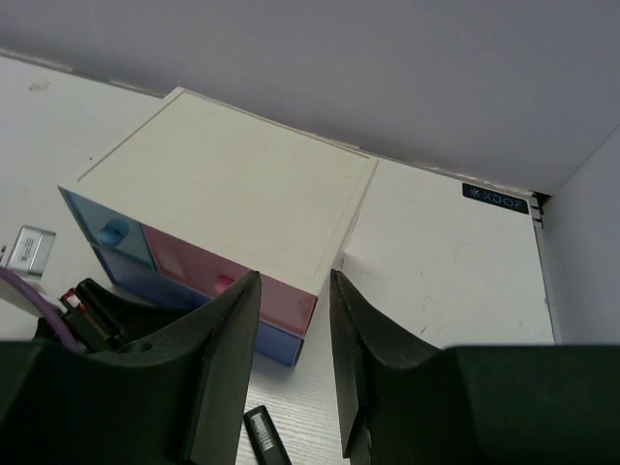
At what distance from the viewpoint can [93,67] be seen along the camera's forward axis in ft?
2.253

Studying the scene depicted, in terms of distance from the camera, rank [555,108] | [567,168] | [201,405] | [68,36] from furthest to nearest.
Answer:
[68,36] → [567,168] → [555,108] → [201,405]

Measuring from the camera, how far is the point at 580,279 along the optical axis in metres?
0.516

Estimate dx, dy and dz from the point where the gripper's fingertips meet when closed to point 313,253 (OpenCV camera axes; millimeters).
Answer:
(9, -5, 148)

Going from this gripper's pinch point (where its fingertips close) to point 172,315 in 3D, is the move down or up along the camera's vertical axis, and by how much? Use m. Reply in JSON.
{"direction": "down", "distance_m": 0.053}

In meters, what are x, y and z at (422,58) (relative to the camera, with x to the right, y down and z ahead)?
(0.161, -0.256, 0.537)

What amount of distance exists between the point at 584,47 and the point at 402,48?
227 millimetres

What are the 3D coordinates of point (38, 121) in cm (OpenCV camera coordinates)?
(-41.6, -17.8, 57.3)

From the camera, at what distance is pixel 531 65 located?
50.7 cm

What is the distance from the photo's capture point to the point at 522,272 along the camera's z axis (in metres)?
0.526

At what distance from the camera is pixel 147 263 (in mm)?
349

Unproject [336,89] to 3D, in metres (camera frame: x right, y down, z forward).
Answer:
(0.042, -0.238, 0.606)

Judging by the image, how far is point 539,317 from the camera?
483 millimetres

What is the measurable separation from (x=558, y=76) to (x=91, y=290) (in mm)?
613

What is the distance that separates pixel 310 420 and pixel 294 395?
1.13 inches

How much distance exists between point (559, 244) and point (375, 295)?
13.24 inches

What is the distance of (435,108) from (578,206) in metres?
0.264

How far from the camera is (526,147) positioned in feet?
1.970

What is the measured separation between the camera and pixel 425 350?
0.075m

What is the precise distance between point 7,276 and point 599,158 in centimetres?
72.0

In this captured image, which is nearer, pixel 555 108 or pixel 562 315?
pixel 562 315

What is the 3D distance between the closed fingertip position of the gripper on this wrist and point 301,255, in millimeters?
145

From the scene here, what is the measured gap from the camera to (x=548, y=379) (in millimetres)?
32

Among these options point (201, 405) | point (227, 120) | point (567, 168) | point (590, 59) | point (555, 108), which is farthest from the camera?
point (567, 168)

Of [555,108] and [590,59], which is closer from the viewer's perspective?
[590,59]

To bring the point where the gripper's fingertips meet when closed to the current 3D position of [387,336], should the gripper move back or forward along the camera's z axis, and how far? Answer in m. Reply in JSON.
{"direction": "back", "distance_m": 0.065}

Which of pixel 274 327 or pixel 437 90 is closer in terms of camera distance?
pixel 274 327
